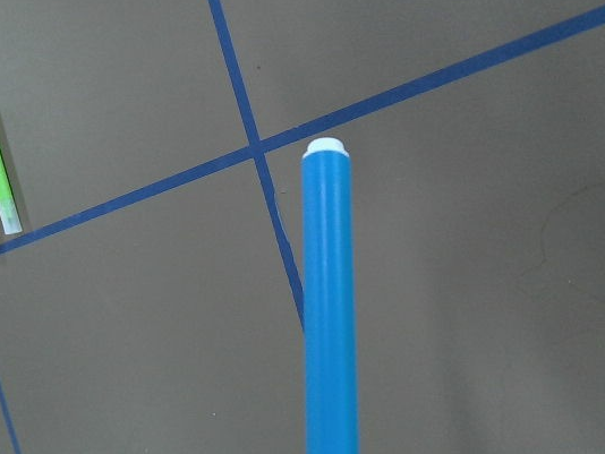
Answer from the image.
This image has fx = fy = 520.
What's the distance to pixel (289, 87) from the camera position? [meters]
0.386 m

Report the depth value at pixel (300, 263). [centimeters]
39.8 cm

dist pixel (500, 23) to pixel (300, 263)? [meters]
0.209 m

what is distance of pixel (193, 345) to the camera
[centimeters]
44.8 cm

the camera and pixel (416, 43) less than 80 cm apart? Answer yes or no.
yes

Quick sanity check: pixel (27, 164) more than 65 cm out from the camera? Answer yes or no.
no

